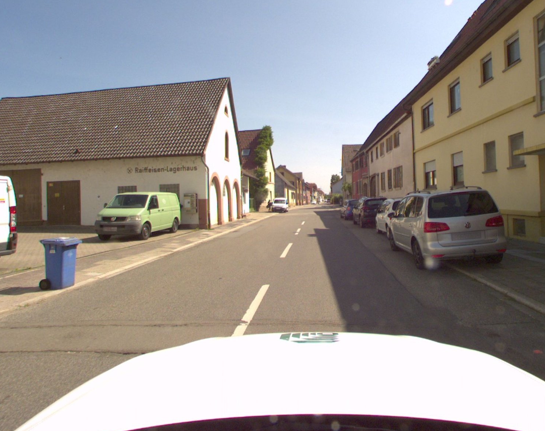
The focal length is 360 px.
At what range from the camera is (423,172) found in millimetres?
18288

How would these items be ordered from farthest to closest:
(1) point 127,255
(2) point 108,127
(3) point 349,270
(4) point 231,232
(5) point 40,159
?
(2) point 108,127, (5) point 40,159, (4) point 231,232, (1) point 127,255, (3) point 349,270

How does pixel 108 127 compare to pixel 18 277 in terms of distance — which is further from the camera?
pixel 108 127

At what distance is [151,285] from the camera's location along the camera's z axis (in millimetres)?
6946

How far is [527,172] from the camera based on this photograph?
9.58m

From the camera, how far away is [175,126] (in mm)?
21575

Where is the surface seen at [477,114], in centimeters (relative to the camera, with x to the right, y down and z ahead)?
(744, -362, 1222)

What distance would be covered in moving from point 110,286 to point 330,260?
15.6 ft

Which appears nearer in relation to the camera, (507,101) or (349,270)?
(349,270)

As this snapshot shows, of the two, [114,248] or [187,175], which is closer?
[114,248]

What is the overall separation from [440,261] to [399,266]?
3.55 feet

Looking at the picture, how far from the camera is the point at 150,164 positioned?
20.5 m

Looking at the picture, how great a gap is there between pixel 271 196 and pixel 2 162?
33.1 m

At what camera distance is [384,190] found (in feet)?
90.1

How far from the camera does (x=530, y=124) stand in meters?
9.28

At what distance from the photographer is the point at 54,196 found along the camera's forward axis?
22104 millimetres

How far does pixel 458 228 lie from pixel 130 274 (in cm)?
705

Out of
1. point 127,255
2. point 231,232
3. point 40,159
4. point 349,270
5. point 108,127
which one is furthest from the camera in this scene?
point 108,127

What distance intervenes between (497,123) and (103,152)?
63.6 feet

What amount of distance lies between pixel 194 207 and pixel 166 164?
2946mm

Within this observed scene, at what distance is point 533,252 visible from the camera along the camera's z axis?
8.14 meters

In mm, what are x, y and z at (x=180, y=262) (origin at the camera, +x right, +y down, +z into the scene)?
(-2338, 1165, 9546)

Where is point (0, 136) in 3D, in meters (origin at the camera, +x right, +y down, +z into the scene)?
(-17.60, -5.16, 24.78)
